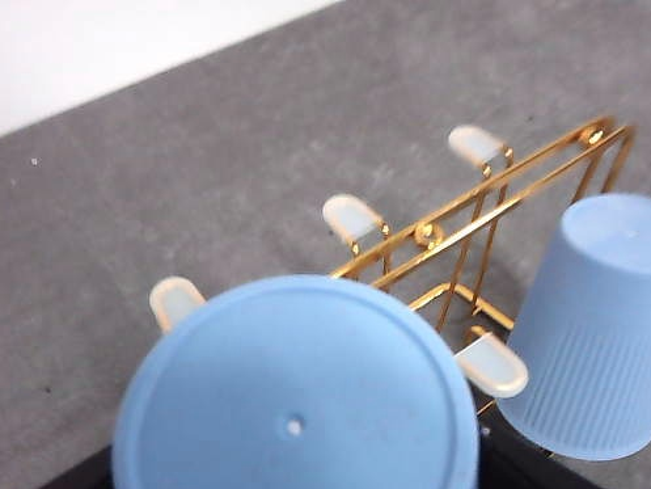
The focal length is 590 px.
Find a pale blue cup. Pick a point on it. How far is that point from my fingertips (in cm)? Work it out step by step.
Where the fingertips would meet: at (313, 435), depth ≈ 13.3 cm
Pale blue cup: at (599, 333), depth ≈ 25.2 cm
Forward = object depth - fingertip depth = 25.2 - 13.3 = 11.9 cm
Right of the fingertips ≈ 12.0 cm
Down from the fingertips ≈ -1.9 cm
Total distance = sqrt(forward^2 + right^2 + down^2) = sqrt(11.9^2 + 12.0^2 + (-1.9)^2) = 17.0 cm
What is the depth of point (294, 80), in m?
0.588
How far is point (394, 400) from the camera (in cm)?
9.2
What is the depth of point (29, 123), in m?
0.546
